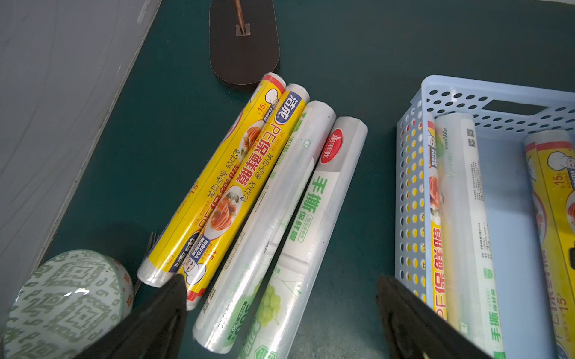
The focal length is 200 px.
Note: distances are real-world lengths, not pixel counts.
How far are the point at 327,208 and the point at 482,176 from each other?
0.242 meters

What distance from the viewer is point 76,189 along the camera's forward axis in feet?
0.989

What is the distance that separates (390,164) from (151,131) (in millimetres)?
376

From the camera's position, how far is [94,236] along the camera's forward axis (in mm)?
281

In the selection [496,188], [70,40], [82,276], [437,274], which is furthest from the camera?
[70,40]

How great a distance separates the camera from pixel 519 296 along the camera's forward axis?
9.69 inches

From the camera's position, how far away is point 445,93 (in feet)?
0.846

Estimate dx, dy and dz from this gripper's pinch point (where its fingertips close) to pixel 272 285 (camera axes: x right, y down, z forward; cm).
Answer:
(-1.3, 6.6, 13.0)

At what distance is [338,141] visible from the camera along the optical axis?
0.865ft

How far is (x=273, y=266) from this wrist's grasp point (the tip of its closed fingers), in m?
0.181

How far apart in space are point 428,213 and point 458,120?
156mm

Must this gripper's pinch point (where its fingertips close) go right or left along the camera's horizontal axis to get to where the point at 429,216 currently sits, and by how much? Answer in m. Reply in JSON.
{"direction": "right", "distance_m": 0.140}

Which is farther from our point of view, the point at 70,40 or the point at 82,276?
the point at 70,40

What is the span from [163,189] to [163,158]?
47mm

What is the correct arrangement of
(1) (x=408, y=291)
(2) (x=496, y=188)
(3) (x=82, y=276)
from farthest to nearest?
(2) (x=496, y=188)
(3) (x=82, y=276)
(1) (x=408, y=291)

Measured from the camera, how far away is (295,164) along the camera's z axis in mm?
257

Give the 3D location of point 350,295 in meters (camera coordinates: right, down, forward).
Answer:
(0.083, 0.144, 0.254)

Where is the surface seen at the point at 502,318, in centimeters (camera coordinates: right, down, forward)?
(26.2, 16.3, 24.1)

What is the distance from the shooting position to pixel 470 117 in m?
0.269

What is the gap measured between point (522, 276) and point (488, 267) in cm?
9.3

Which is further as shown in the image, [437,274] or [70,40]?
[70,40]

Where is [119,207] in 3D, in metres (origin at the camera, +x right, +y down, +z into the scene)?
(-0.238, 0.047, 0.292)

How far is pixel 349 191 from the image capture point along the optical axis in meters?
0.291

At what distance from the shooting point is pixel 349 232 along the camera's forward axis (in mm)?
276

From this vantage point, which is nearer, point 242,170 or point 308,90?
point 242,170

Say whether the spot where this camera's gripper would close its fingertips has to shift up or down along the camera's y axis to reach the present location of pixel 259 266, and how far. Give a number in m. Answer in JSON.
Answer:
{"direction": "down", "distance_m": 0.048}

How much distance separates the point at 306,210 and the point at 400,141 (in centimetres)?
17.1
